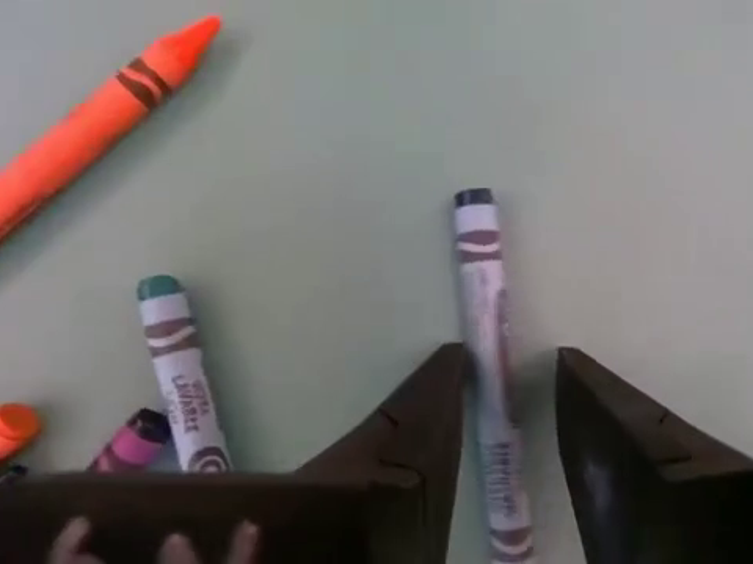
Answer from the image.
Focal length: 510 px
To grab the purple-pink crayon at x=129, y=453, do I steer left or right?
Left, that's it.
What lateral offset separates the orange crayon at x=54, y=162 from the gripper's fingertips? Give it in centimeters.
8.2 cm to the left.
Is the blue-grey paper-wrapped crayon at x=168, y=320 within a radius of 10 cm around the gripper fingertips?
yep
